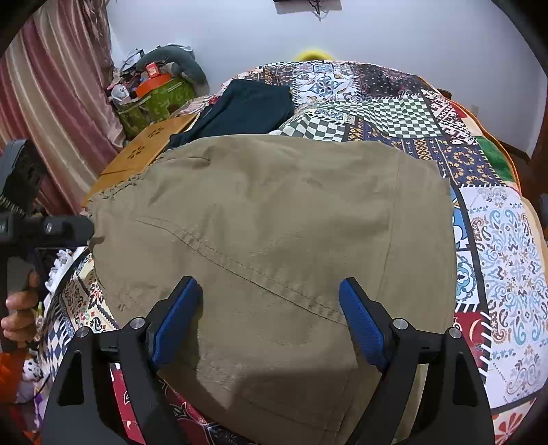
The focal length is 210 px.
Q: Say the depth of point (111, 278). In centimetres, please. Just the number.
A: 11.9
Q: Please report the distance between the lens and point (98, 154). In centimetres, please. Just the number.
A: 117.9
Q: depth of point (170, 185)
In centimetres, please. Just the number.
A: 18.2
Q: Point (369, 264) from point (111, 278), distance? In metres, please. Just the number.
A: 0.180
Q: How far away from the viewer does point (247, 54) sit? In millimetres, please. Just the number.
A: 1130
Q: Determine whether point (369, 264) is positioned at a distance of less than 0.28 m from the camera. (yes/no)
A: yes
